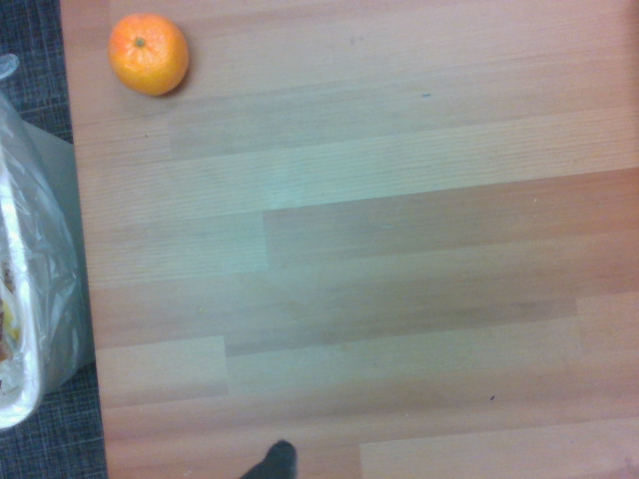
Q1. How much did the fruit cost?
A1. The photo can't show what the fruit cost.

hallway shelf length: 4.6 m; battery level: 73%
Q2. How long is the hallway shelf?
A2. 4.6 m

Q3. Find the distance between the point at x=583, y=294 and the tangerine at x=147, y=53. Write numbers in words.
A3. Fourteen inches.

Q4. What's the distance from my viewpoint to the tangerine at x=147, y=53? Write numbers in words.
A4. Seventeen inches.

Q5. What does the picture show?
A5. A small orange citrus fruit sits near the corner of a mostly empty wooden table, with a plastic-lined bin beside it.

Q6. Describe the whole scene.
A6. A wooden tabletop fills most of the view, with a single orange citrus fruit at the upper left. To the left of the table is a bin lined with a clear plastic bag, standing on a dark, textured floor. A dark tip pokes in at the bottom edge.

Q7. I'd like the distance from the camera to the point at x=306, y=277. Write numbers in words.
A7. Eighteen inches.

